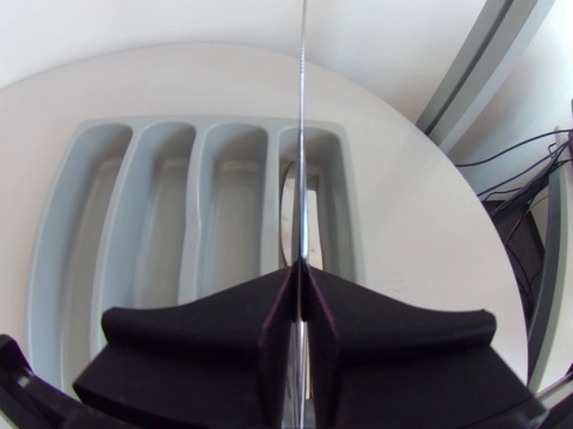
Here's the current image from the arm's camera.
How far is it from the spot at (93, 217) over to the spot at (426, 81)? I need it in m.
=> 0.681
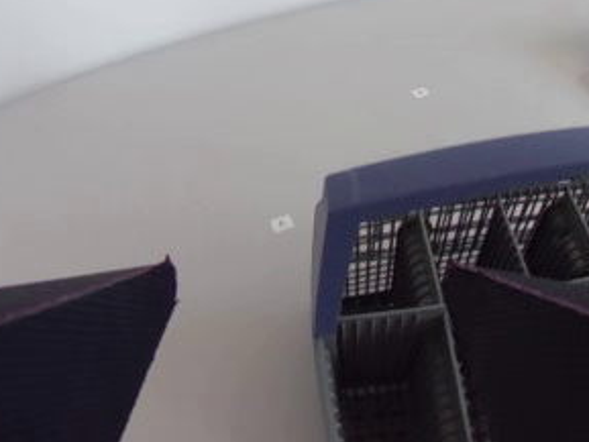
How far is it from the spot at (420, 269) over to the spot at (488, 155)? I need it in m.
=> 0.125
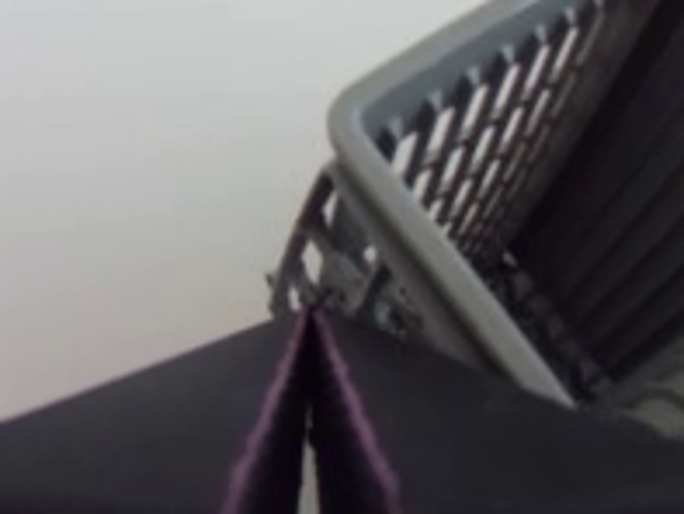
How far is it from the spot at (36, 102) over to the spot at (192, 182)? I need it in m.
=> 0.056
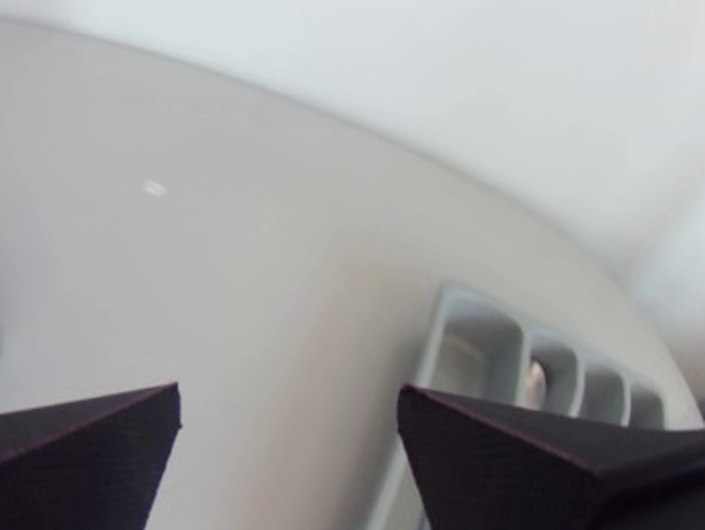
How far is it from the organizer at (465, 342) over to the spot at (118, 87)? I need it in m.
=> 0.540
